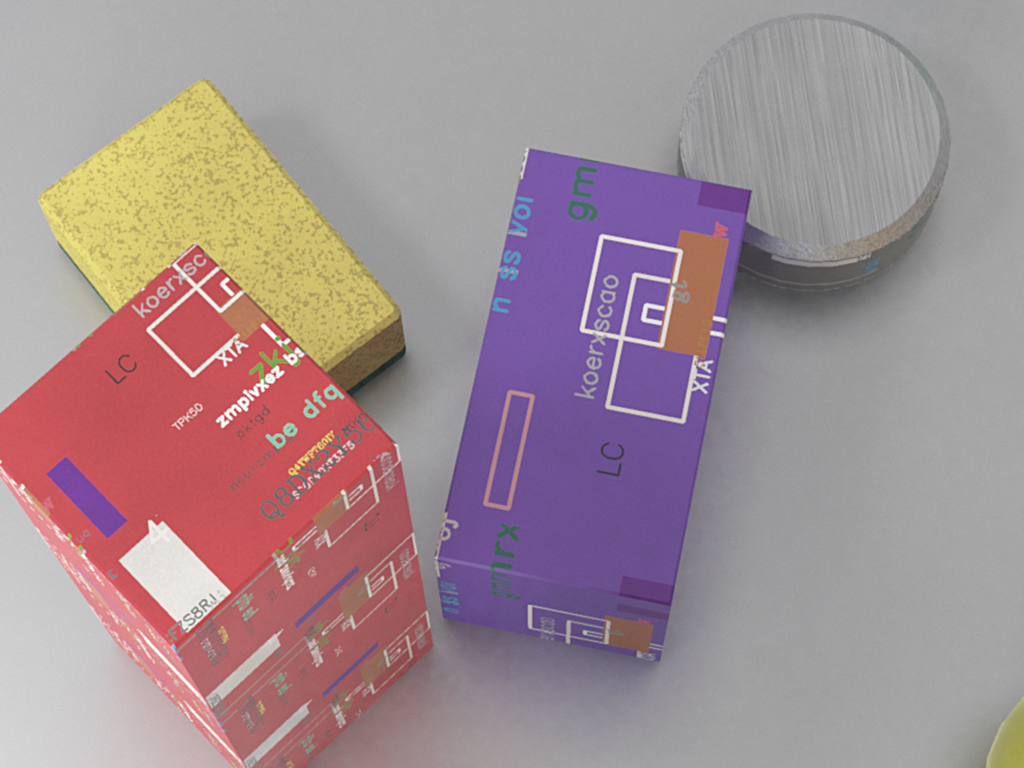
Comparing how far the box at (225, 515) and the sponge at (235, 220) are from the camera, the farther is the sponge.
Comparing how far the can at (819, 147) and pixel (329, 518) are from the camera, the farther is the can at (819, 147).
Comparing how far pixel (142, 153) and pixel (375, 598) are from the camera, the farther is pixel (142, 153).
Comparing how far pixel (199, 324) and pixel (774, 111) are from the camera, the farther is pixel (774, 111).
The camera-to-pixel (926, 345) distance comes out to 85.0cm.
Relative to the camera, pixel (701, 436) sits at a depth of 76.3cm.
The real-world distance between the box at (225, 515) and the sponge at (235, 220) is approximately 22.9cm.
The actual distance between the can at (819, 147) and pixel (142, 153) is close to 21.2cm.
